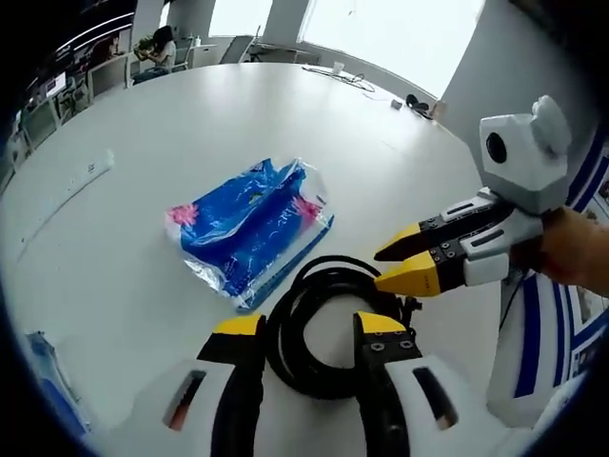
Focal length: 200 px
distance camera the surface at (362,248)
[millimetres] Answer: 197 millimetres.
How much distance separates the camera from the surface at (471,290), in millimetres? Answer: 203 millimetres.
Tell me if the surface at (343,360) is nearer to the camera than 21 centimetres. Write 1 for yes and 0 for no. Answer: 1
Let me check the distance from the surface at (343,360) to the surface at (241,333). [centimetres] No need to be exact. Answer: 9 centimetres.
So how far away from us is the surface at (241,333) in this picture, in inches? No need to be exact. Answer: 3 inches.
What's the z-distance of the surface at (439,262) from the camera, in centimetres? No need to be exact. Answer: 10 centimetres.
